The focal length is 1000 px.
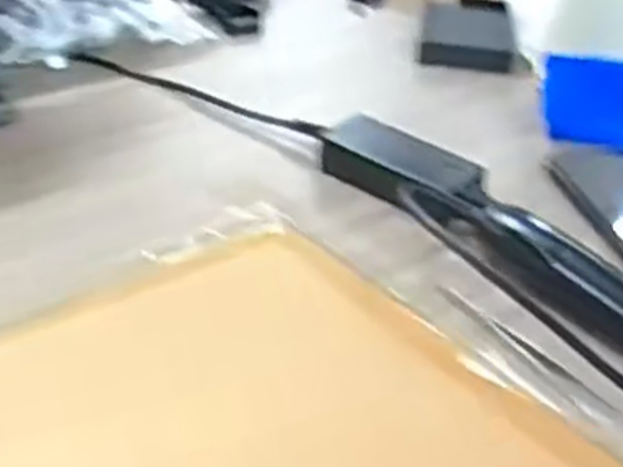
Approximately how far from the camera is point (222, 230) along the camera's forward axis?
666 mm

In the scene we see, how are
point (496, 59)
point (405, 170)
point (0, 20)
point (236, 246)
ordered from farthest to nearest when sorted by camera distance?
point (496, 59) > point (0, 20) > point (405, 170) > point (236, 246)

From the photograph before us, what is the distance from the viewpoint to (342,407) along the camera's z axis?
540mm

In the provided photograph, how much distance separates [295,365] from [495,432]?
0.118 metres

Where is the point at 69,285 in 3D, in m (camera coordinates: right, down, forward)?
(-0.146, 0.031, 0.617)

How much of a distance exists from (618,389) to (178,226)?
30.1 cm

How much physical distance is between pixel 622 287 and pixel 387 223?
17.2 centimetres

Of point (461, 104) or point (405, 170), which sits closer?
point (405, 170)

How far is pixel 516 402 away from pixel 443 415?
40mm

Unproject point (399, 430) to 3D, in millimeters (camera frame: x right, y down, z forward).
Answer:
(46, 104, 527)

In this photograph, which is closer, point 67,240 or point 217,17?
point 67,240

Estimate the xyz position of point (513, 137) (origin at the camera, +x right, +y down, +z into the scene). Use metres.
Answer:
(0.165, -0.079, 0.817)

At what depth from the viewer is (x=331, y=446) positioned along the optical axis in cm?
52.3

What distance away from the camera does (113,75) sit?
0.877 m

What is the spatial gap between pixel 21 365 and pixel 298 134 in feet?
0.956

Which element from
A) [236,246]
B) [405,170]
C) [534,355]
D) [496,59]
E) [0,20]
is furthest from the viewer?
[496,59]

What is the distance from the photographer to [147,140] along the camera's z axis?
77.7 cm

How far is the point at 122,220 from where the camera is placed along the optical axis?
673mm

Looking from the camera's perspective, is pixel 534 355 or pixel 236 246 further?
pixel 236 246

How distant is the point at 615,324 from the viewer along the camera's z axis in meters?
0.577

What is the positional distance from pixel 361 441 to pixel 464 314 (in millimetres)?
125

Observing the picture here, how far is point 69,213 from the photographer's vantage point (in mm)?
678

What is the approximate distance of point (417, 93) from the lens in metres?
0.912
